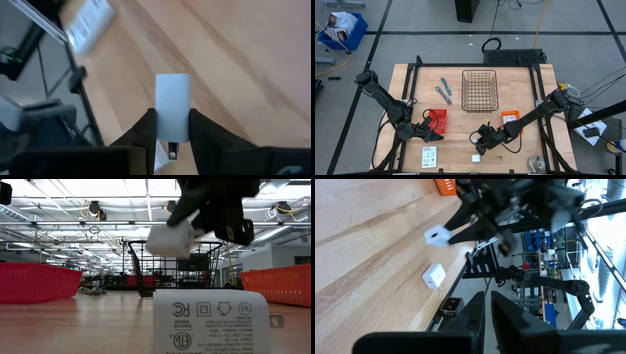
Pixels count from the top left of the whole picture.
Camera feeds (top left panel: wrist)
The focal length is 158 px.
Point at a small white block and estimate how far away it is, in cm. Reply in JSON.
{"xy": [172, 105], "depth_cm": 10.2}
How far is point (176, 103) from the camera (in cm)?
10.1
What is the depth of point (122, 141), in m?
0.063
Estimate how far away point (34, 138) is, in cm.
96.4
